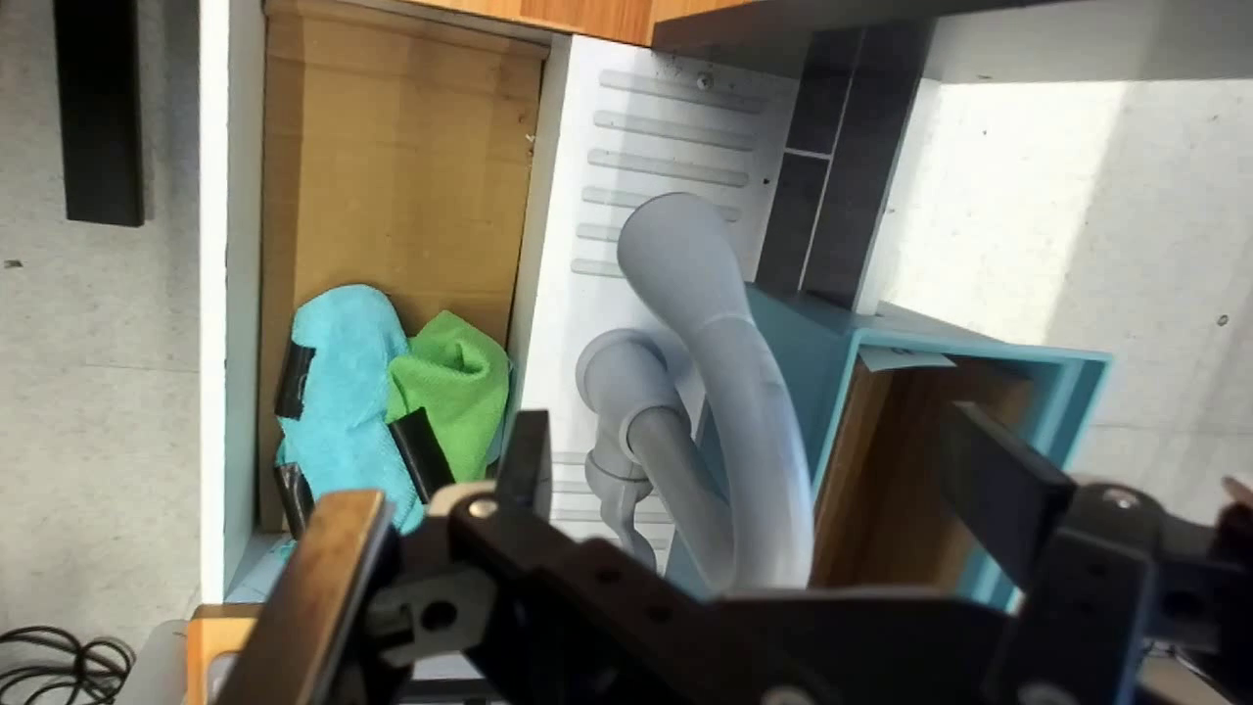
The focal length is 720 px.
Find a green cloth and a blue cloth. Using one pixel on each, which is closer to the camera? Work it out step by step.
Green cloth: pixel (451, 382), depth ≈ 37.5 cm
Blue cloth: pixel (352, 392), depth ≈ 41.9 cm
Comparison: 37.5 < 41.9
Closer: green cloth
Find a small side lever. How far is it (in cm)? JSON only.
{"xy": [617, 485], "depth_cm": 35.1}
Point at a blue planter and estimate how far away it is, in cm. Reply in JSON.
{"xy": [803, 339], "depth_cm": 25.9}
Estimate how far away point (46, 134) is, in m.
0.76
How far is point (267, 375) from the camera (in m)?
0.44
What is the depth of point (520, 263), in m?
0.47
